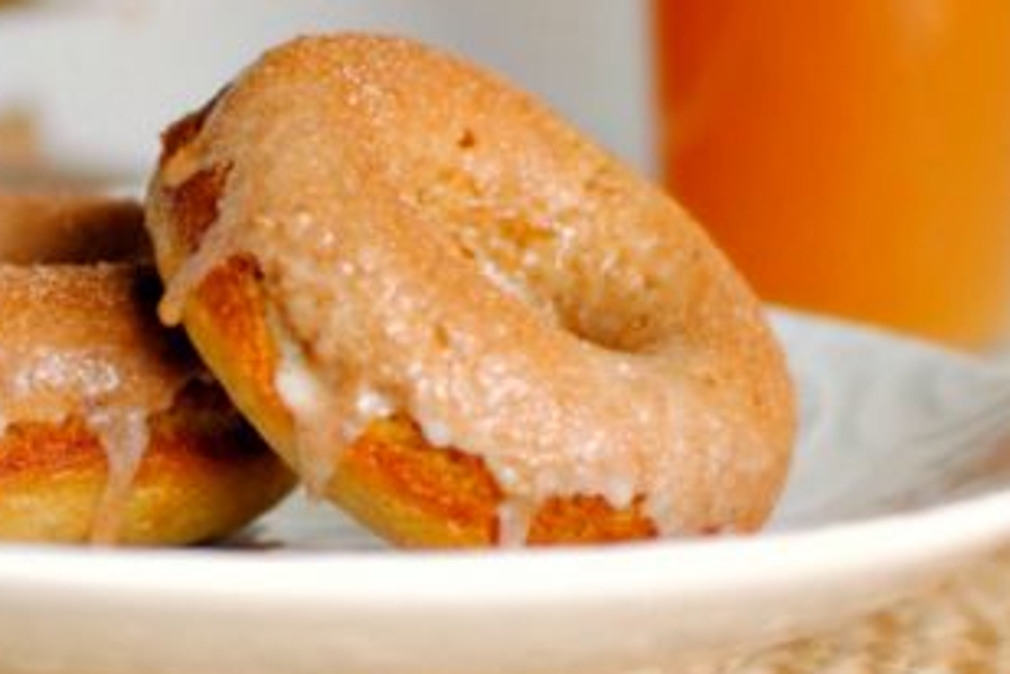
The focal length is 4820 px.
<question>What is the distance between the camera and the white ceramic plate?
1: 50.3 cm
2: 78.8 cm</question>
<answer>1: 50.3 cm</answer>
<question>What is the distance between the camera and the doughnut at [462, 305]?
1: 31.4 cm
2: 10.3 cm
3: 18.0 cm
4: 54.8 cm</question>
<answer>4: 54.8 cm</answer>
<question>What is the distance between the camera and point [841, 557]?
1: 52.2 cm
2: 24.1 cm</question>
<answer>1: 52.2 cm</answer>
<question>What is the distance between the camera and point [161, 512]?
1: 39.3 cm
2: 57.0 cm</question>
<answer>2: 57.0 cm</answer>
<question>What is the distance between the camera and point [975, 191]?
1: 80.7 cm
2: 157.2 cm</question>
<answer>1: 80.7 cm</answer>
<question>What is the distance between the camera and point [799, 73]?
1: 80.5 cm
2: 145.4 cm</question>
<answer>1: 80.5 cm</answer>
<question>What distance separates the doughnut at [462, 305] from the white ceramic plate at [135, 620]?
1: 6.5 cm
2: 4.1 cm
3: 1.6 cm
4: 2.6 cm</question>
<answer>1: 6.5 cm</answer>
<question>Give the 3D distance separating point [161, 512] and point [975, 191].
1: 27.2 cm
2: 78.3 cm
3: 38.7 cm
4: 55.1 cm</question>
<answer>1: 27.2 cm</answer>
